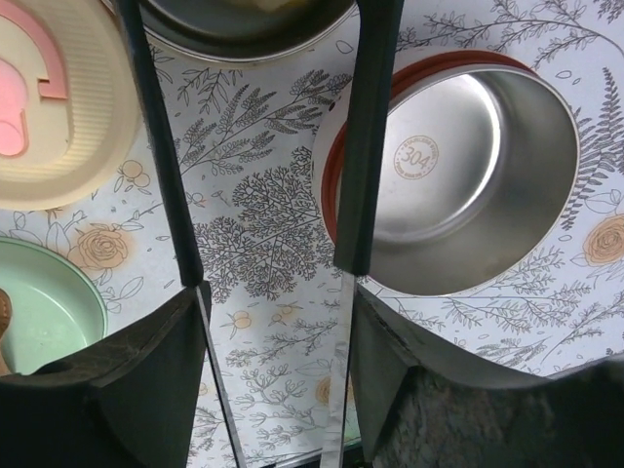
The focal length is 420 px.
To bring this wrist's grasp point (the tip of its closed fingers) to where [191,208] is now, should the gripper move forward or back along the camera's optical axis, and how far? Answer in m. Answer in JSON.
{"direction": "forward", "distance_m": 0.081}

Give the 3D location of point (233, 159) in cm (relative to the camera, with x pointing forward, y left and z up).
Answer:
(22.1, 4.2, 3.9)

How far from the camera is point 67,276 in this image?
224 mm

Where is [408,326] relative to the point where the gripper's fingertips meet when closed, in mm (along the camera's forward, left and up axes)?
(-47, -36, -2)

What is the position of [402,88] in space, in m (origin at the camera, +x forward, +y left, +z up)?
(0.169, -0.035, 0.057)

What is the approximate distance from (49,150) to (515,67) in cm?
20.0

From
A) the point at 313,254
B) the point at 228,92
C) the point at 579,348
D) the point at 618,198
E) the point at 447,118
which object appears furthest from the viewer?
the point at 579,348

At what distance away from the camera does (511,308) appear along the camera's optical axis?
1.033 ft

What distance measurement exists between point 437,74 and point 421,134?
0.064 m

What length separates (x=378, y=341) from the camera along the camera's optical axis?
0.316ft

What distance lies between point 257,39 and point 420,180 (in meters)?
0.115

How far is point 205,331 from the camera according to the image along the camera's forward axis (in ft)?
0.443

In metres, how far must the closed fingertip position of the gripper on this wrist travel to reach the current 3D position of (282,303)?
0.127

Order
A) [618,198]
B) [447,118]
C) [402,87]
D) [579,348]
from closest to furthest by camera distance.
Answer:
[402,87] < [447,118] < [618,198] < [579,348]

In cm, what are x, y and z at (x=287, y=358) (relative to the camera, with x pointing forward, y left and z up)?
(29.8, 1.8, -8.8)

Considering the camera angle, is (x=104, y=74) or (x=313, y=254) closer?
(x=104, y=74)

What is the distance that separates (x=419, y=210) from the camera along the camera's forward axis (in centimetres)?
24.8

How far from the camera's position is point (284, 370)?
303mm

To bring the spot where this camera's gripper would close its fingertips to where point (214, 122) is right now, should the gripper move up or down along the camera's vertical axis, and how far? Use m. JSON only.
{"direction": "up", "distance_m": 0.076}

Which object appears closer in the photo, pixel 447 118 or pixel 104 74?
pixel 104 74

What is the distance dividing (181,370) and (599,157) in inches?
10.74

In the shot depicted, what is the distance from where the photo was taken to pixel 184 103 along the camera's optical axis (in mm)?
202

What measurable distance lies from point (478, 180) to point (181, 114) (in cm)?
16.5

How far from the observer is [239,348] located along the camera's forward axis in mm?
285

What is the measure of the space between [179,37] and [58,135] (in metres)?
0.070

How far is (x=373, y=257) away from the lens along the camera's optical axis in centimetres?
23.3

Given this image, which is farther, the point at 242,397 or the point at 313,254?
the point at 242,397
